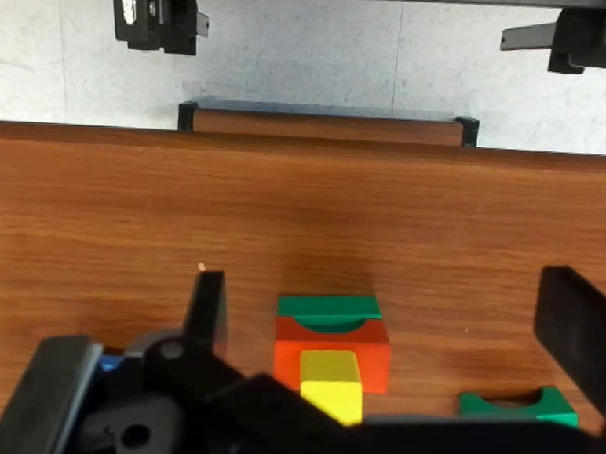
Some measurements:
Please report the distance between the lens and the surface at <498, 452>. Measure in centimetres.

About 8.9 cm.

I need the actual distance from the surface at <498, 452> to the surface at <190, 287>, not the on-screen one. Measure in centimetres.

It's about 28.0 cm.

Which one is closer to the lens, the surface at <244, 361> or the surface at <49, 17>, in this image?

The surface at <244, 361>, I think.

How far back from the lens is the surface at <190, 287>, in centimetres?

Roughly 35.1 cm.

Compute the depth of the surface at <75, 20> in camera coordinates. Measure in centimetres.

The camera is 102.8 cm from the surface at <75, 20>.

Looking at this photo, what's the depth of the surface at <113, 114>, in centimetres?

Roughly 106.9 cm.

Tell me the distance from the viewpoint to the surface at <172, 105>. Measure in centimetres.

Looks like 105.7 cm.

